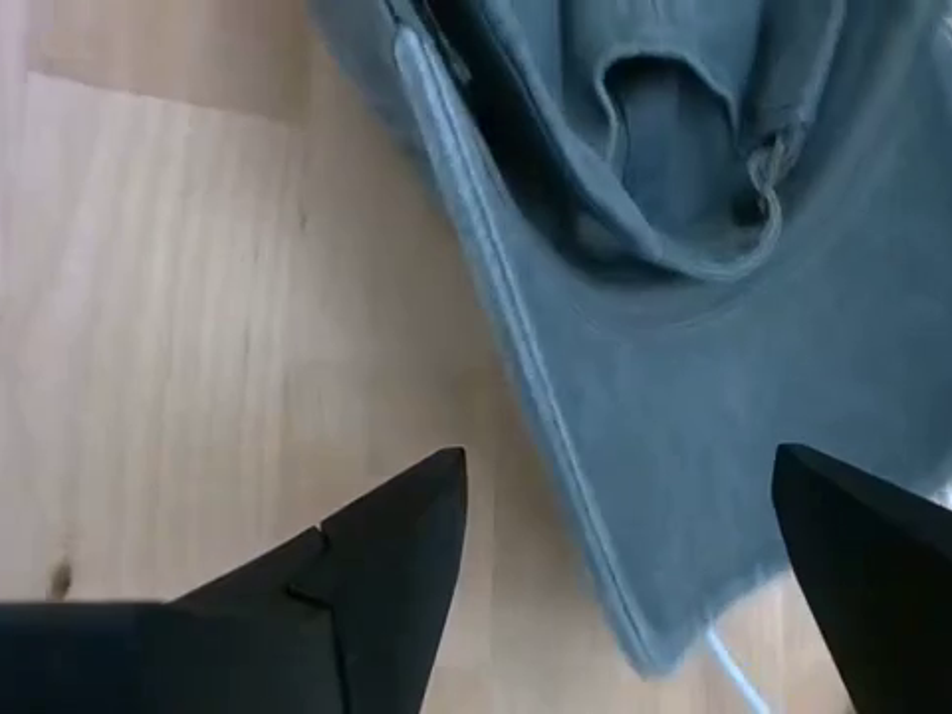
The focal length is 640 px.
Aligning with the grey hat near [709, 161]. Lateral correction? Vertical correction, in mm?
right by 31 millimetres, up by 45 millimetres
Fingertips: closer than 67 millimetres to the brim near [841, 356]?
nope
If the gripper moves 40 millimetres in the direction it points, is it still short of the grey hat near [709, 161], or not?
yep
